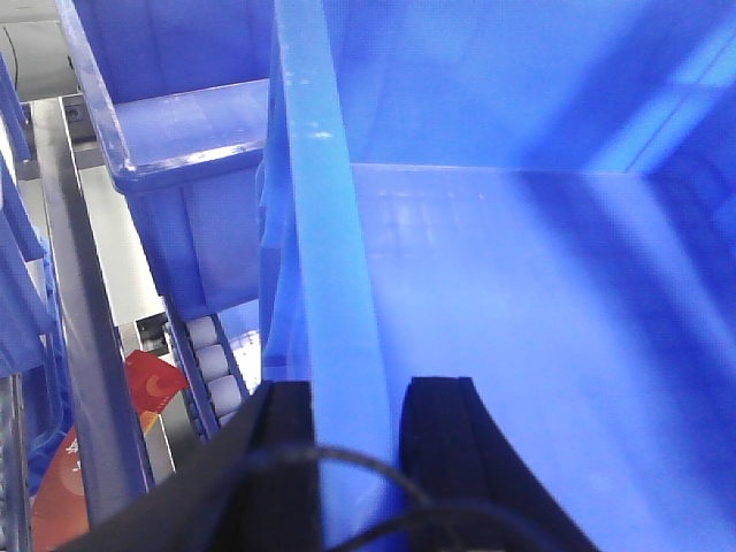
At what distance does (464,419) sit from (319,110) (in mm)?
117

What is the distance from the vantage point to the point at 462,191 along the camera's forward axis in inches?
14.43

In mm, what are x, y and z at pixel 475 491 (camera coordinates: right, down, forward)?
(17, 34, 81)

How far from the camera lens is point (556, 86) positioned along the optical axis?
327 mm

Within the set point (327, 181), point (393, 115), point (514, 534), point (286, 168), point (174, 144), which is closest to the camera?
point (514, 534)

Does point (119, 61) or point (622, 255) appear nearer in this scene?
point (622, 255)

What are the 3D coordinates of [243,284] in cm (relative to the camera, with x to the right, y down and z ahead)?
(-10.5, 3.3, 53.9)

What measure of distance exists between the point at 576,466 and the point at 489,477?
0.225 meters

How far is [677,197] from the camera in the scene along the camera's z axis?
396 mm

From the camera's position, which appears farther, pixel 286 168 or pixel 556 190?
pixel 556 190

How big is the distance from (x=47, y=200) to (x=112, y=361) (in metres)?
0.234

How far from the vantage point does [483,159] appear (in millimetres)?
373

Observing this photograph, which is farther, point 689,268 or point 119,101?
point 119,101

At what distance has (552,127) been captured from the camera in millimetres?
356

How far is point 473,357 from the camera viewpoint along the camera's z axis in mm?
300

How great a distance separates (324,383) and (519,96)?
0.859 ft

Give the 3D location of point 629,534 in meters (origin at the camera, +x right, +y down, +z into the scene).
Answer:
(0.127, 0.131, 0.264)

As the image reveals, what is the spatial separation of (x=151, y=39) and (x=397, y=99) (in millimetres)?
518

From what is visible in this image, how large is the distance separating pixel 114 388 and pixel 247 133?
37.5cm

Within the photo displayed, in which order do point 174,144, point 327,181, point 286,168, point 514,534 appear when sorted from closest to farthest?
point 514,534, point 327,181, point 286,168, point 174,144

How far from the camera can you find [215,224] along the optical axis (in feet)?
1.501

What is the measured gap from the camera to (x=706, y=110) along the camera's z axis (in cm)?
36.0

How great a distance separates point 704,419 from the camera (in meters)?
0.305
